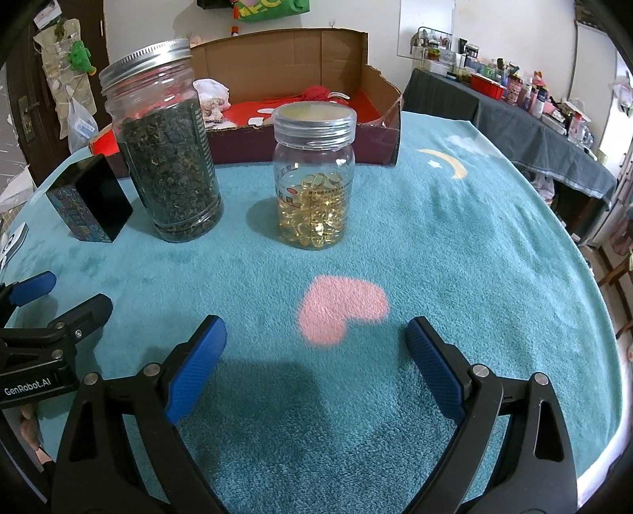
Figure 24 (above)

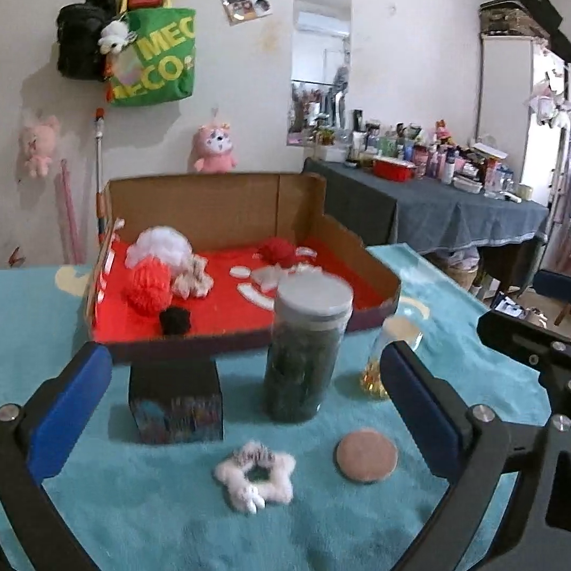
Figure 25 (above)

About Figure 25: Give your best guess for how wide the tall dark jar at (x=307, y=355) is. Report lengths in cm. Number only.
5.1
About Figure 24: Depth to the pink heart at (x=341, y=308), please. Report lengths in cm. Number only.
11.9
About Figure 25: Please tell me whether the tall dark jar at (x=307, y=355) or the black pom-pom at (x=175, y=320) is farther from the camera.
black pom-pom
